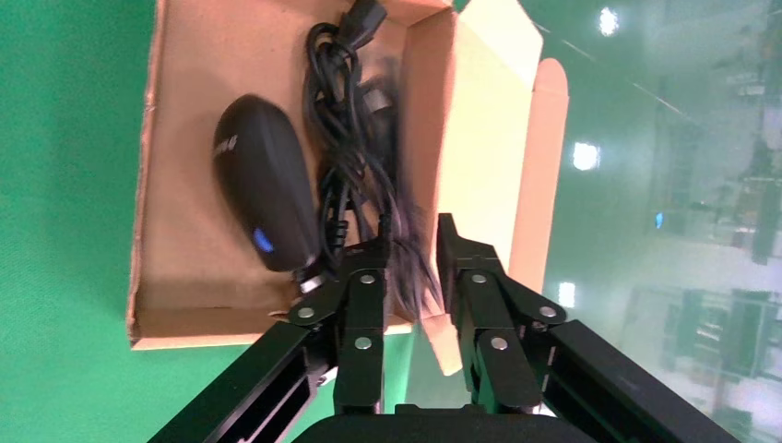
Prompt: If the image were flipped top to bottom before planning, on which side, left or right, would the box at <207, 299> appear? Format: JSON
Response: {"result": "left"}

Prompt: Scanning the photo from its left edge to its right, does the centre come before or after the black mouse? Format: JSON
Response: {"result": "after"}

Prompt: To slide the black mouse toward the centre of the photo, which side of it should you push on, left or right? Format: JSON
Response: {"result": "left"}

